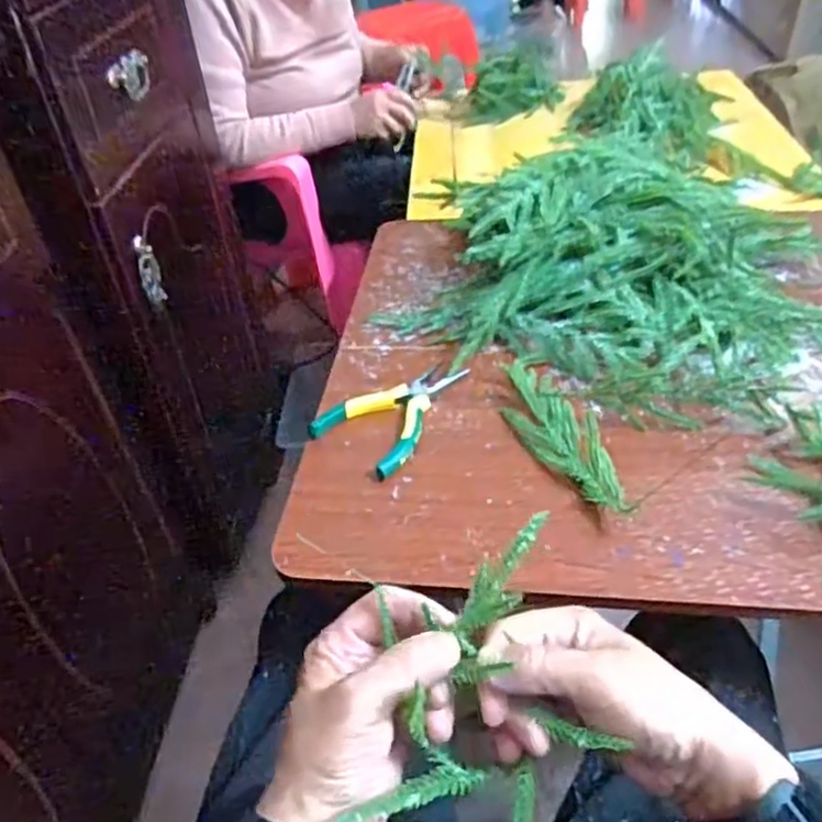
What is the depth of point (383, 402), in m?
0.646
